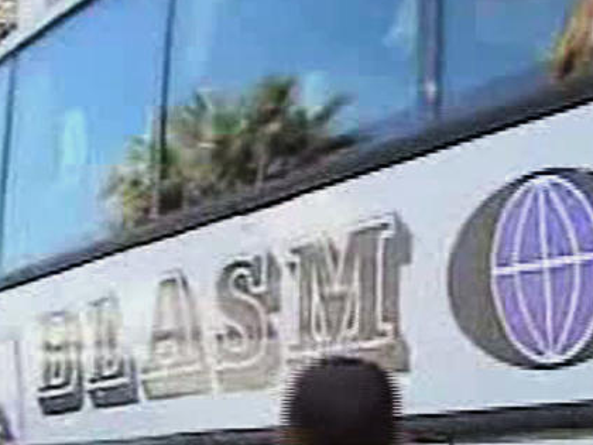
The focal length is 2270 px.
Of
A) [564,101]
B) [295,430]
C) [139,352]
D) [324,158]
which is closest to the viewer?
[295,430]

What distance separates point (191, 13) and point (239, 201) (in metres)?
0.96

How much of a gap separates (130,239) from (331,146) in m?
1.76

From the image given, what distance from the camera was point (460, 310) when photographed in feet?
17.5

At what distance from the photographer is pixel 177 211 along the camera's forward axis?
7.52 m

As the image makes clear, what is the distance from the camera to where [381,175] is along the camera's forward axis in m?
5.86

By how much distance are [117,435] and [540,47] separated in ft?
10.6

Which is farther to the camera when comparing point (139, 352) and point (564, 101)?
point (139, 352)

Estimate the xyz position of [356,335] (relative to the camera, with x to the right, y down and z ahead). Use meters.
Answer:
(0.16, 0.29, 5.92)

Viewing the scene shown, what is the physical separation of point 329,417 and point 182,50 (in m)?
4.13

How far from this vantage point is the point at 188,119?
759 centimetres

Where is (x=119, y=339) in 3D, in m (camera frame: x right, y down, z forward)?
(-0.62, 0.41, 7.93)

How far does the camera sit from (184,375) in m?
7.28

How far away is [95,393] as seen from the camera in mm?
8235

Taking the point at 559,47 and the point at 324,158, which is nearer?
the point at 559,47

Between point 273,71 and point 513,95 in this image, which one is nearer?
point 513,95

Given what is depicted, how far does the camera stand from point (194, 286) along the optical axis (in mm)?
7237

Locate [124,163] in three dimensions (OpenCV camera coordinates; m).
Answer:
(-0.62, -0.21, 8.15)

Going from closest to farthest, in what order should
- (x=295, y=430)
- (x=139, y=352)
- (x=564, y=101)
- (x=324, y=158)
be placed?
(x=295, y=430), (x=564, y=101), (x=324, y=158), (x=139, y=352)

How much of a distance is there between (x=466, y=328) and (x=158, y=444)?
2.38 metres

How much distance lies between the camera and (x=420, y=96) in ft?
18.9

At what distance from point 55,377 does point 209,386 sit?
1.80 metres

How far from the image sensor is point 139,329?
25.4 feet
